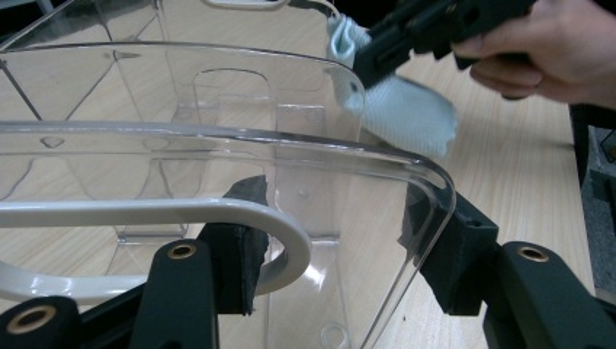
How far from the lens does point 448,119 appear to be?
0.23m

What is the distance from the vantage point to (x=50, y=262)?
194 millimetres

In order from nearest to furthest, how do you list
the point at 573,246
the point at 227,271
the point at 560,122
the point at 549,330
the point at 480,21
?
the point at 549,330 < the point at 227,271 < the point at 480,21 < the point at 573,246 < the point at 560,122

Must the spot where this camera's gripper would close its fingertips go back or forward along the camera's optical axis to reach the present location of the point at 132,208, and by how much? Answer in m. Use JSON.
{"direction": "back", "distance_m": 0.047}

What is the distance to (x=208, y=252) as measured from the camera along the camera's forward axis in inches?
2.61

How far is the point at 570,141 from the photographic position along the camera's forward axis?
312 mm

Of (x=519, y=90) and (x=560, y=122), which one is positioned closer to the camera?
(x=519, y=90)

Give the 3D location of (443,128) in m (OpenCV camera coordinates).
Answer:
(0.099, -0.034, 0.229)

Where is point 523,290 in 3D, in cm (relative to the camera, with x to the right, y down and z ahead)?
(3.9, 2.1, 5.6)

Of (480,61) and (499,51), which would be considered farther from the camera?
(480,61)

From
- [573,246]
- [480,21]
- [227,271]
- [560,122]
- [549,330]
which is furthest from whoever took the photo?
[560,122]

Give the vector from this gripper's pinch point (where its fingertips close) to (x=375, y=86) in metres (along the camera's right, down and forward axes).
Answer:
(0.035, -0.065, 0.093)

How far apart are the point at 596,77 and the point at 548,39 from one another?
0.182ft

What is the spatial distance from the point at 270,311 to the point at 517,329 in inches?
5.48

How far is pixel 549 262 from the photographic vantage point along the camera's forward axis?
6.4cm

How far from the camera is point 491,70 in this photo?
8.83 inches

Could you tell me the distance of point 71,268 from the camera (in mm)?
192

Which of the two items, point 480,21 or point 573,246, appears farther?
point 573,246

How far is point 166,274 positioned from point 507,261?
68mm

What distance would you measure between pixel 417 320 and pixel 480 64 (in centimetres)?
18.0

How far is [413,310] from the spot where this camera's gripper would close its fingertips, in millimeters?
114

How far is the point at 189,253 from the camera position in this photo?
0.218 feet

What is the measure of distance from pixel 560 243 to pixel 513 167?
0.08m

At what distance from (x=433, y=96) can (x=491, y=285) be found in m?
0.18

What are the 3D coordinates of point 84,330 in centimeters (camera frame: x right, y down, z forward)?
(-3.9, 2.8, 5.5)

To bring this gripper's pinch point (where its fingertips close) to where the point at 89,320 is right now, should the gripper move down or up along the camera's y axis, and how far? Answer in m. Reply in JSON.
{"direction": "down", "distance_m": 0.019}

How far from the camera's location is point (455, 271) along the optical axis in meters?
0.07
